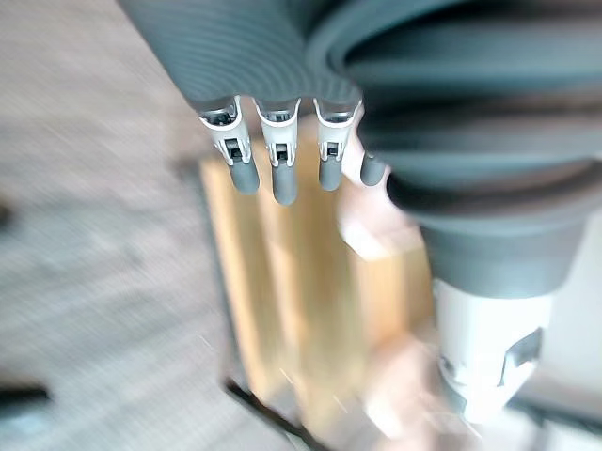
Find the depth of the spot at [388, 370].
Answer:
The spot at [388, 370] sits about 317 mm away.
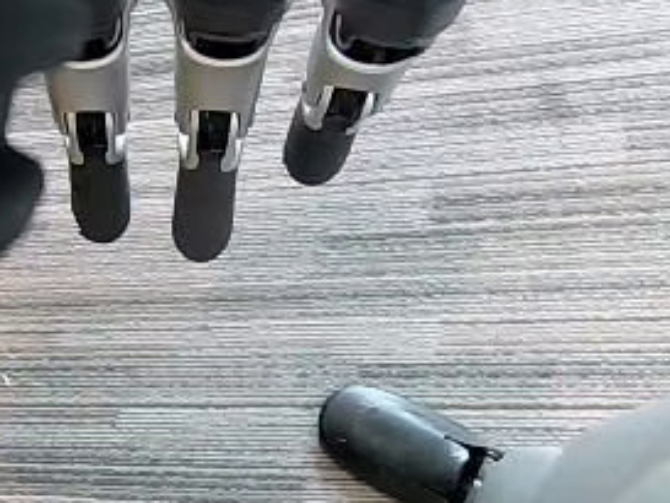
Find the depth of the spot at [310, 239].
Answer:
The spot at [310, 239] sits about 580 mm away.
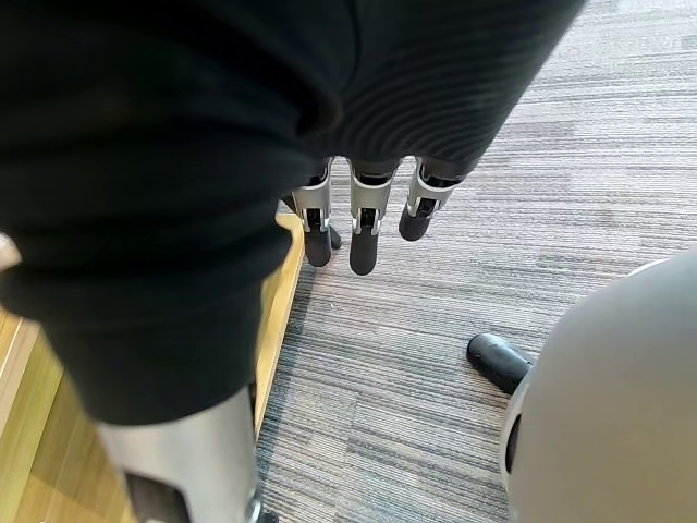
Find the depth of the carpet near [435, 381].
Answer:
The carpet near [435, 381] sits about 537 mm away.
